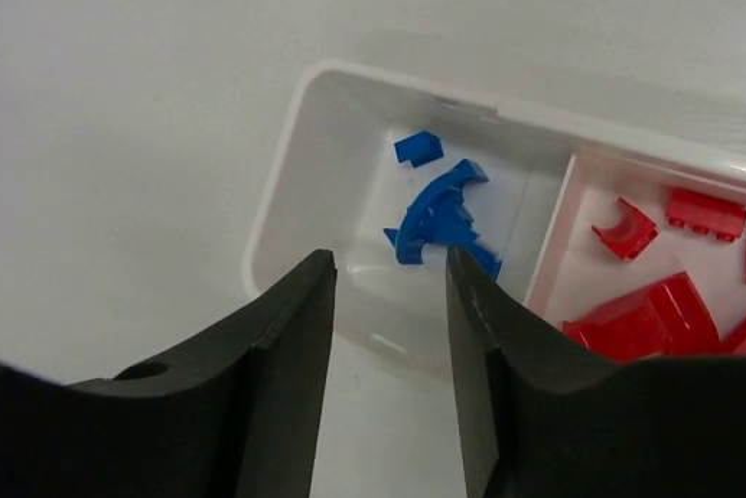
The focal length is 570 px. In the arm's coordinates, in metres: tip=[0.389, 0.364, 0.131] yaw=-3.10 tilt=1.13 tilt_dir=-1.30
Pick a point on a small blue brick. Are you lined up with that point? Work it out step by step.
Small blue brick: at (422, 149)
Where the gripper would land if lowered straight down: (505, 275)
Error right in the picture ≈ -0.028 m
Error up in the picture ≈ 0.053 m
Picture right, in the arm's axes = (cos(yaw), sin(yaw)) = (cos(-3.10), sin(-3.10)) = (-0.999, -0.042)
Picture up, in the arm's axes = (-sin(yaw), cos(yaw)) = (0.042, -0.999)
Move = error right × picture right + error up × picture up = -0.028 × (-0.999, -0.042) + 0.053 × (0.042, -0.999) = (0.030, -0.052) m
New position = tip + move = (0.389, 0.364) + (0.030, -0.052) = (0.419, 0.312) m
Distance to move = √(0.030² + (-0.052)²) = 0.060 m
Lined up (within 0.02 m)? 0.060 ≥ 0.02, so no
